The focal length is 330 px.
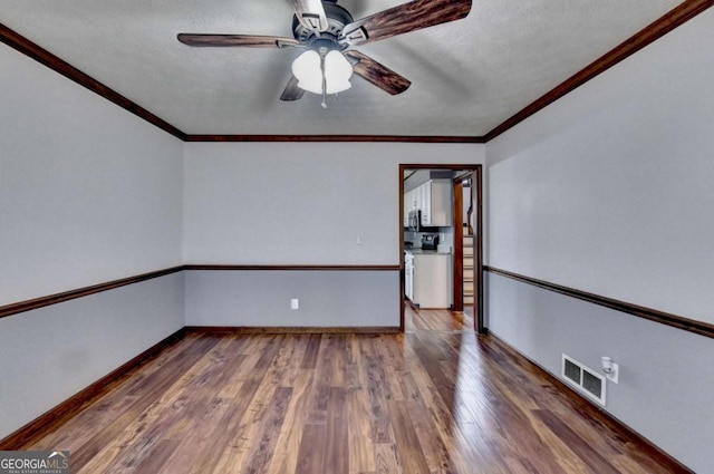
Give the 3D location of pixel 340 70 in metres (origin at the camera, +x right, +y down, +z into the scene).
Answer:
(-0.09, -0.88, 1.74)

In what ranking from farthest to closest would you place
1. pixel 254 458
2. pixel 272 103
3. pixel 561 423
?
1. pixel 272 103
2. pixel 561 423
3. pixel 254 458

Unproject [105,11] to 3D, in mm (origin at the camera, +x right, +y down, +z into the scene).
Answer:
(-1319, -1181, 1718)

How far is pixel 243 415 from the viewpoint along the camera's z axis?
7.22ft

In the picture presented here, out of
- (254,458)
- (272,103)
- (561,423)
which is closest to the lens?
(254,458)

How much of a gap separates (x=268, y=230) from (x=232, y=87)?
1732mm

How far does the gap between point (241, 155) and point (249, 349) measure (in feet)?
7.28

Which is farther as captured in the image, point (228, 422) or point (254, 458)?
point (228, 422)

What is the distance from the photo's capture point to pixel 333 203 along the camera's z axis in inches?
155

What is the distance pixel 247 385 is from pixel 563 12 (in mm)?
3196

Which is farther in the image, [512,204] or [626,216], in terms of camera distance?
[512,204]

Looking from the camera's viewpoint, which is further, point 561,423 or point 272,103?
point 272,103

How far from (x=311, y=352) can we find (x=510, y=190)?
2.64 metres

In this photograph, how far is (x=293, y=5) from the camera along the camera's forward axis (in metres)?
1.34

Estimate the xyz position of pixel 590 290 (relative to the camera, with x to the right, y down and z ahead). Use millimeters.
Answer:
(1641, 376, 2301)

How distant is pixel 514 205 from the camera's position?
3.33m

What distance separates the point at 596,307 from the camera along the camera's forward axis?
2236 mm

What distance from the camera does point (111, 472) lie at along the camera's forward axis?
1688 mm

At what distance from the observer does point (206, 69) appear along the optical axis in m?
2.32

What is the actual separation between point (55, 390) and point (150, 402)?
1.84 feet

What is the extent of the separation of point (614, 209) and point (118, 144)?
379 centimetres

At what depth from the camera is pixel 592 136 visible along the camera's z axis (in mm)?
2268

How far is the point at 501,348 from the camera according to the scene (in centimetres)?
343
